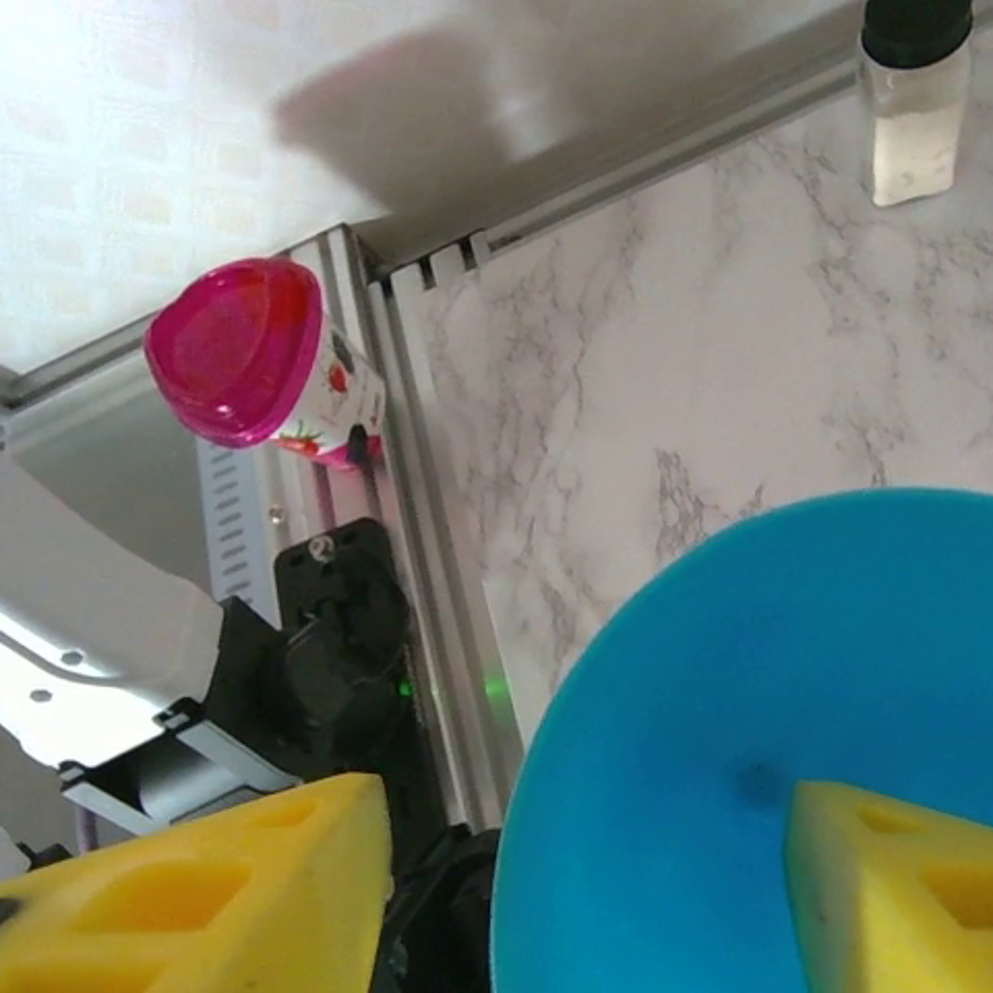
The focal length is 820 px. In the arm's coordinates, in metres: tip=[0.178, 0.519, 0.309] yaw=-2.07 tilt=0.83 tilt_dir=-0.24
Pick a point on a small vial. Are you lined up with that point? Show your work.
Small vial: pixel (915, 61)
Spot straight below the gripper: (773, 812)
Offset right in the image: about 0.090 m
Offset up in the image: about 0.294 m
Image right, in the arm's axes = (cos(yaw), sin(yaw)) = (cos(-2.07), sin(-2.07)) = (-0.479, -0.878)
Image up, in the arm's axes = (-sin(yaw), cos(yaw)) = (0.878, -0.479)
Move = offset right * image right + offset up * image up = 0.090 * (-0.479, -0.878) + 0.294 * (0.878, -0.479) = (0.215, -0.220) m
Goal = tip + move = (0.178, 0.519) + (0.215, -0.220) = (0.393, 0.299) m
Length of the move = sqrt(0.215^2 + (-0.220)^2) = 0.308 m
Lined up (within 0.02 m)? 0.308 >= 0.02, so no
